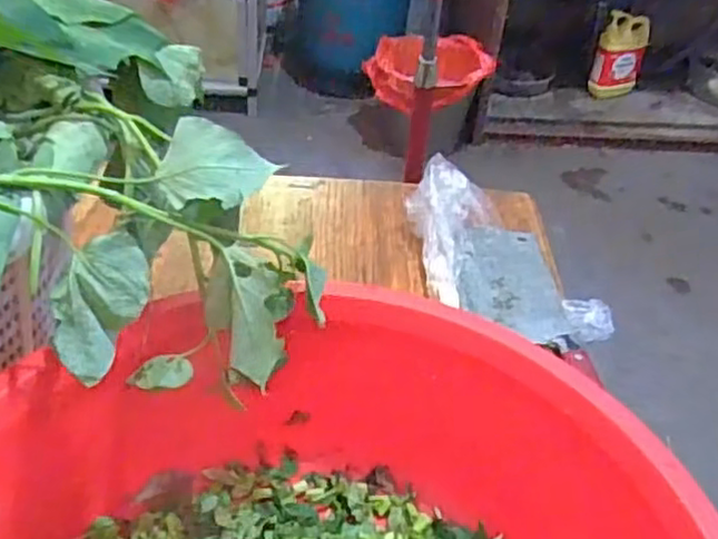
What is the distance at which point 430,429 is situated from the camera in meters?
0.481

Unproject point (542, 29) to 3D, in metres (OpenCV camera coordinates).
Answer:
(0.492, -0.643, 2.006)

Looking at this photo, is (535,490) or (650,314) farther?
(650,314)

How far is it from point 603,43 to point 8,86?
1.922 meters

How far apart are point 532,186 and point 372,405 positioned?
5.014 feet

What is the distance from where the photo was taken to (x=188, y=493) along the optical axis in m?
0.473

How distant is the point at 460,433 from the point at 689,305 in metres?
1.276

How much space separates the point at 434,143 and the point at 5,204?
160.4 centimetres

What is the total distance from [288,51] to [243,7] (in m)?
0.495

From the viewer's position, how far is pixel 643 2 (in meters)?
2.016

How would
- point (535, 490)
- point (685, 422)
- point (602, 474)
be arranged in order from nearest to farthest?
point (602, 474), point (535, 490), point (685, 422)

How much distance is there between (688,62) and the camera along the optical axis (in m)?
2.097

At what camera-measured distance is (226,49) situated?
6.406 ft

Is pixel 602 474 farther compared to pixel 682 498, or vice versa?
pixel 602 474

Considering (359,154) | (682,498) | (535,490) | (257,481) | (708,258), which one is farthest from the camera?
(359,154)

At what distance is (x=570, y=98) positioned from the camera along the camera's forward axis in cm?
211.3

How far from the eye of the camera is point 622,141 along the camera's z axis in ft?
7.103

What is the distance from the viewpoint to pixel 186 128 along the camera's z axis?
0.415 m

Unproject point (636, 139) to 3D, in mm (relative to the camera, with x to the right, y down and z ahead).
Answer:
(809, -378, 2183)

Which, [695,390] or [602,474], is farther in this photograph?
[695,390]

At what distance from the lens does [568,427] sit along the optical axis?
416 millimetres

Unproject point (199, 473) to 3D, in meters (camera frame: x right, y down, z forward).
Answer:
(-0.102, 0.131, 0.480)

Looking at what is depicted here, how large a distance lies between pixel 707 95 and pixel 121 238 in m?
2.141
